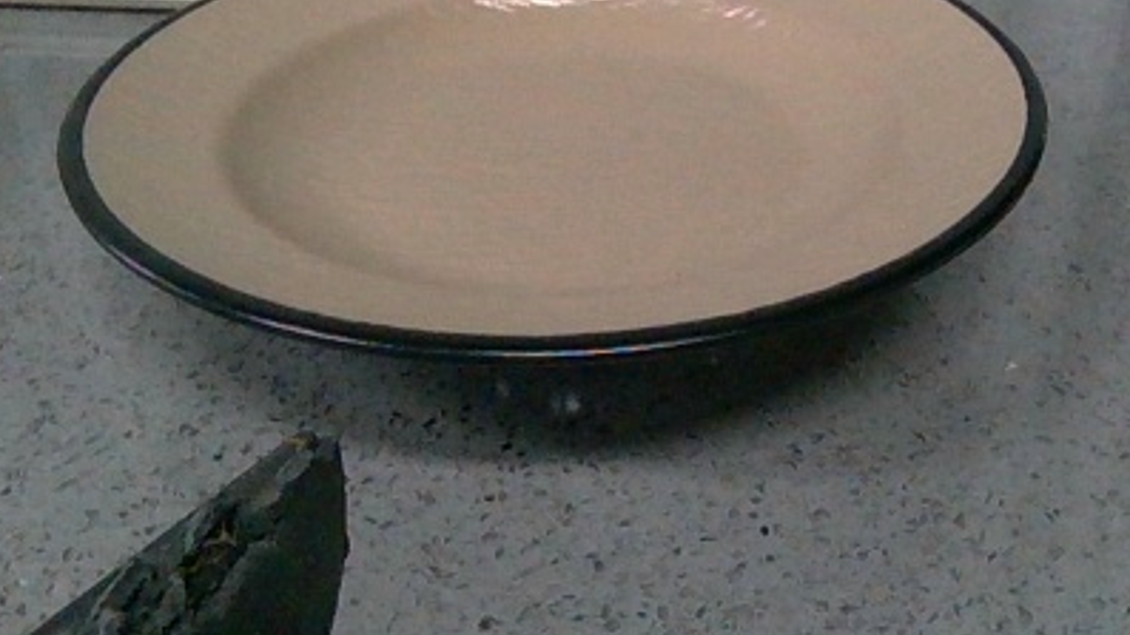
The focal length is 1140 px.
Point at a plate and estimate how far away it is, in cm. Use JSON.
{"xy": [519, 143], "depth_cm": 30.8}
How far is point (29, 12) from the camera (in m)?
0.435
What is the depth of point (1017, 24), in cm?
44.5
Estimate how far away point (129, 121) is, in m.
0.253
